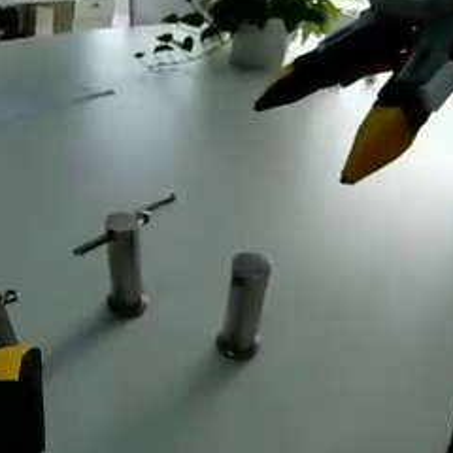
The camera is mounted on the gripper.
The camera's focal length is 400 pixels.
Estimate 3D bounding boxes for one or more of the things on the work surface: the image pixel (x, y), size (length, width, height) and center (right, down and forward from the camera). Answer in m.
metal cylinder: [238, 338], [0.023, 0.014, 0.065], [0.009, 0.048, 0.214] m
metal cylinder: [127, 297], [0.020, 0.017, 0.065], [-0.060, 0.027, 0.228] m

